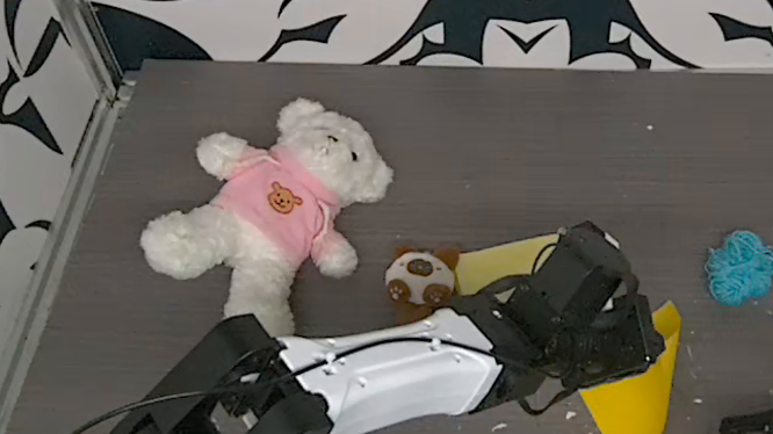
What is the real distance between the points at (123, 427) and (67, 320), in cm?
56.0
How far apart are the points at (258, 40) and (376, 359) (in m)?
0.757
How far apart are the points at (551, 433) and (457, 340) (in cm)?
34.6
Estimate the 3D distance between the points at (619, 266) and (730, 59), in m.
0.646
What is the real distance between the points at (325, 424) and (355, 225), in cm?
58.8
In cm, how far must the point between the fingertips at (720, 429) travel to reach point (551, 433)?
18.3
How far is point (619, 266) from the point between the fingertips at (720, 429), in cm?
21.9
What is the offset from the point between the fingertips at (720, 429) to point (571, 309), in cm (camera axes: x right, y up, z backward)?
-14.7, 13.0, 11.7
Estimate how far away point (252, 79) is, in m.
1.250
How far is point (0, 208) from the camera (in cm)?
102.0
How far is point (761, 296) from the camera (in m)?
1.003
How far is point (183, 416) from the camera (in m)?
0.489
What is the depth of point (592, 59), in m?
1.255
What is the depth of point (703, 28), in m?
1.213
